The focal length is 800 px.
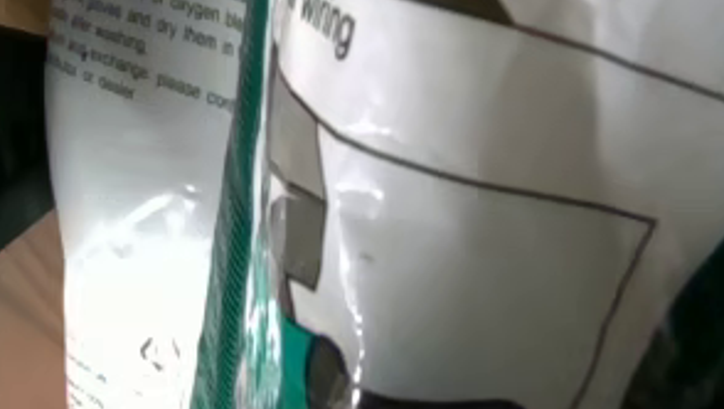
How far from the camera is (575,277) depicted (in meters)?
0.064

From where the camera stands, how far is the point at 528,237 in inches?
2.51

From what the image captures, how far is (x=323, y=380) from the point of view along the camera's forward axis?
0.068m

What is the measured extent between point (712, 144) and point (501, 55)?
0.67 inches

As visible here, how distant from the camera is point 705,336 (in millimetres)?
68

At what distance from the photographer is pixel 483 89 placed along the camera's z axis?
0.063 meters

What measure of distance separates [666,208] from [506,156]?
1.3cm

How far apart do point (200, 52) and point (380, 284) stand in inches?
2.29

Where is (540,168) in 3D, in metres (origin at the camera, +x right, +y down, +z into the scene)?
(0.014, -0.003, 0.063)

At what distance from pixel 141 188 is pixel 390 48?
0.222 feet

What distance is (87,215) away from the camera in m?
0.128

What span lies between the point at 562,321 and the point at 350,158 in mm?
22

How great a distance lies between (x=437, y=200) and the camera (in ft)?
0.213

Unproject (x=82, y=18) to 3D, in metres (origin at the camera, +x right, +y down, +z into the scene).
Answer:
(-0.045, -0.030, 0.128)

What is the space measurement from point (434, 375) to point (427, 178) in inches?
0.63

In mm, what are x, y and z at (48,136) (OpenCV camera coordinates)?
(-54, -12, 134)

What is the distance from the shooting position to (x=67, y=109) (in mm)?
130

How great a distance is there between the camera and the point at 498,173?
64mm
